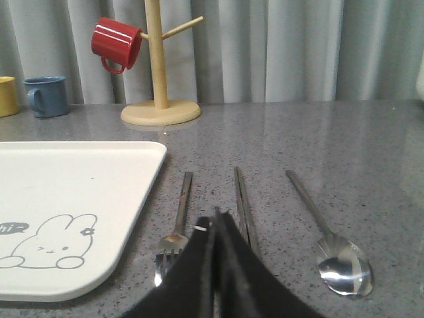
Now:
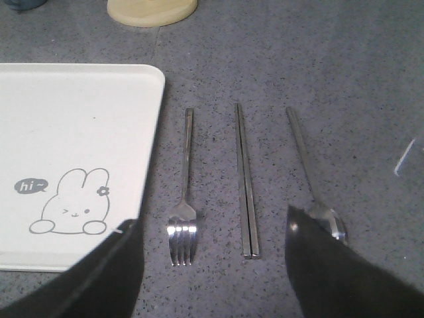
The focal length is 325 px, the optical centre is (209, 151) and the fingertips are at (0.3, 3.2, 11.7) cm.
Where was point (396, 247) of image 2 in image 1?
out of view
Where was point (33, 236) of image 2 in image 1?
out of view
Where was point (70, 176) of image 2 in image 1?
[55, 220]
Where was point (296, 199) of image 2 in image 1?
[305, 239]
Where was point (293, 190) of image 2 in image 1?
[300, 231]
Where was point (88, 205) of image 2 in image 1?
[68, 243]
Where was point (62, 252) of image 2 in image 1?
[25, 284]
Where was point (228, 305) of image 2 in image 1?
out of view
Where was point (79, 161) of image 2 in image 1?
[67, 209]
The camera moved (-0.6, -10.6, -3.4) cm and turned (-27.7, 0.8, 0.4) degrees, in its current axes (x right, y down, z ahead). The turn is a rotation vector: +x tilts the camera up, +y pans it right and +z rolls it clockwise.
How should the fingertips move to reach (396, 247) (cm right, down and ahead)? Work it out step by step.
Same point in image 1: out of view, so can't triangulate
Estimated depth ≈ 27.1 cm
Right of the camera ≈ 15.4 cm
Down from the camera ≈ 7.9 cm
From the fingertips = (right, down, depth) − fingertips = (15.4, 7.9, 27.1) − (0.3, 3.2, 11.7) = (15.1, 4.7, 15.4) cm
Is that point where the fingertips would close? no
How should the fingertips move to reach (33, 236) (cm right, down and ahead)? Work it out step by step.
Same point in image 1: out of view, so can't triangulate
Estimated depth ≈ 28.4 cm
Right of the camera ≈ -15.2 cm
Down from the camera ≈ 7.4 cm
From the fingertips = (right, down, depth) − fingertips = (-15.2, 7.4, 28.4) − (0.3, 3.2, 11.7) = (-15.5, 4.2, 16.7) cm
Is that point where the fingertips would close? no
